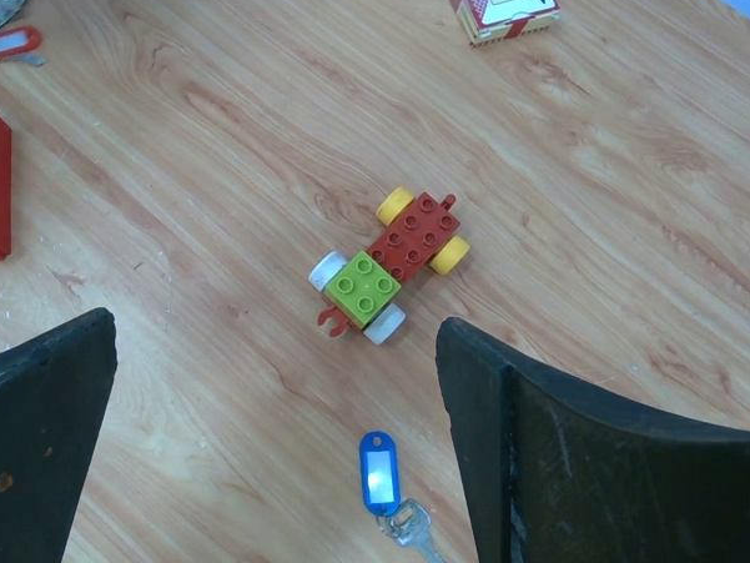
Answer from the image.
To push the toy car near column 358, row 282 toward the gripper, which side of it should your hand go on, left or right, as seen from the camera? right
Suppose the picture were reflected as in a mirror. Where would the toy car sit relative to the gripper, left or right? left
